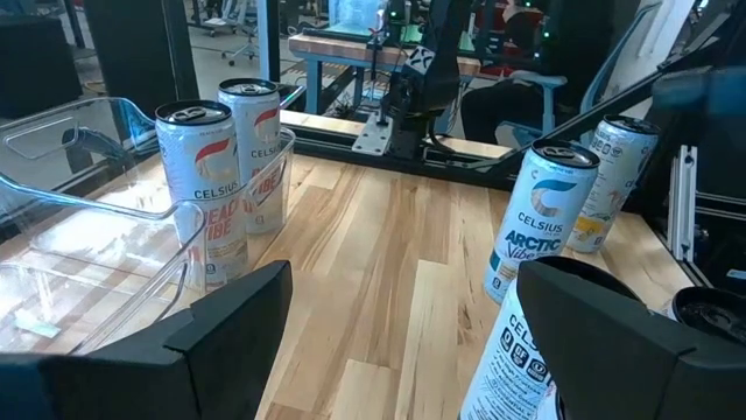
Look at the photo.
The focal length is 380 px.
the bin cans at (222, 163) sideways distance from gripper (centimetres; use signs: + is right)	-13.4
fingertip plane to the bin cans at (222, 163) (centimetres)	19.9
